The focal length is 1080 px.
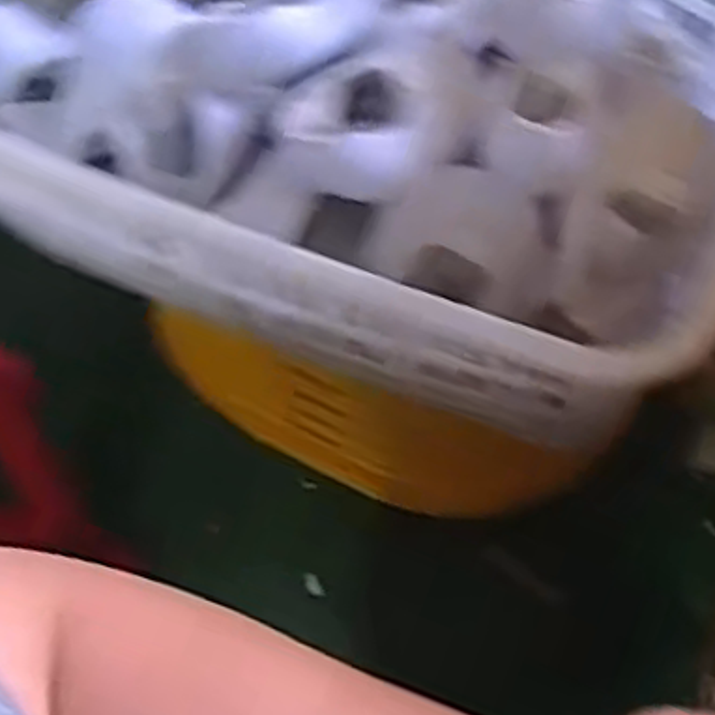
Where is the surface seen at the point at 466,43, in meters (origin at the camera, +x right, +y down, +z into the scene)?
(0.089, -0.249, 0.872)

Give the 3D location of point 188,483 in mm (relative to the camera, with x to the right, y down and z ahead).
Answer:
(-211, 163, 1421)

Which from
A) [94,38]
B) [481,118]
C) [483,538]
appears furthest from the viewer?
[483,538]

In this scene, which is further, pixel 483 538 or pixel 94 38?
pixel 483 538

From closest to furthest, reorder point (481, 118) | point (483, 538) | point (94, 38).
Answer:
point (481, 118), point (94, 38), point (483, 538)

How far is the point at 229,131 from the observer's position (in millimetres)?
869

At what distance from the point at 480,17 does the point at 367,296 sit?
0.964 ft

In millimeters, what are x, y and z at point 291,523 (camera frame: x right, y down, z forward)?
(-84, 218, 1437)

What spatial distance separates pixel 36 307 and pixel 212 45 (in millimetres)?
689

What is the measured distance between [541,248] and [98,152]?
1.183 ft

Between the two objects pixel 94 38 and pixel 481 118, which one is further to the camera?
pixel 94 38

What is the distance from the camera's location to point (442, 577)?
141.3 cm

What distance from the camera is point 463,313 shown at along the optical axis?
69.3 centimetres

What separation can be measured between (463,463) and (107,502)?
0.463 m

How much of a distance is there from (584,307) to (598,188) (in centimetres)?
8.5

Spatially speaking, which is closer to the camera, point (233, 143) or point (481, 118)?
point (481, 118)

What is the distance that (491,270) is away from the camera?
2.661ft

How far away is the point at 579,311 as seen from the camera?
77.3 centimetres

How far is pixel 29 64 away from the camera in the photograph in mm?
912

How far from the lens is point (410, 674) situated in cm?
139.4

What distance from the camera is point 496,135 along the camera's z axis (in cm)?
77.4

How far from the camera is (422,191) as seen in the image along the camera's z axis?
806mm

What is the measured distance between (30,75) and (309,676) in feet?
2.293
